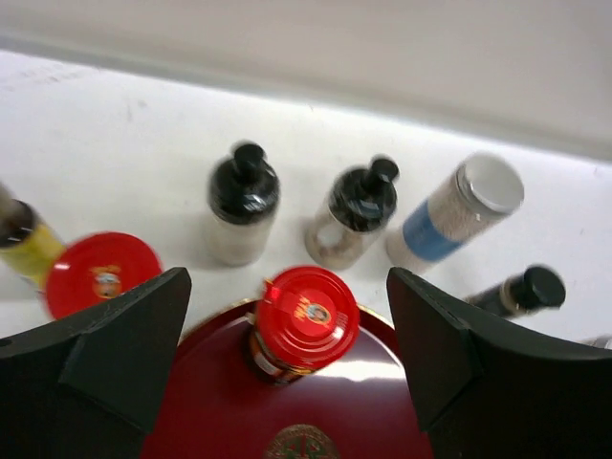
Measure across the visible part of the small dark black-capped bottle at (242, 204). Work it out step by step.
True span ≈ 5.6 cm
Endpoints: (208, 203), (277, 205)
Span in the image = √((277 - 208)² + (205 - 203)²) = 69 px
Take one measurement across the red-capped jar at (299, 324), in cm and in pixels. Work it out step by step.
True span ≈ 6.2 cm
Endpoints: (276, 277), (321, 367)
Span in the image = √((321 - 276)² + (367 - 277)²) = 101 px
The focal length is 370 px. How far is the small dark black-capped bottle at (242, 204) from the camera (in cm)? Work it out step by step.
Depth = focal length × true span / span in the image = 370 × 5.6 / 69 = 30.0 cm
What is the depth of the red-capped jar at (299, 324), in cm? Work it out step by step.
Depth = focal length × true span / span in the image = 370 × 6.2 / 101 = 22.7 cm
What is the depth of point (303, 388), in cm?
34.3
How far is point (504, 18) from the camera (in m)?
0.414
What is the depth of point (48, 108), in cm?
41.2
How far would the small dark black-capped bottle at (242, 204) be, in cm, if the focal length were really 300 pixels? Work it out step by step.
Depth = focal length × true span / span in the image = 300 × 5.6 / 69 = 24.3 cm
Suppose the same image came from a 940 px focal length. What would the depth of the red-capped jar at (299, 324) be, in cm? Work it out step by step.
Depth = focal length × true span / span in the image = 940 × 6.2 / 101 = 57.7 cm
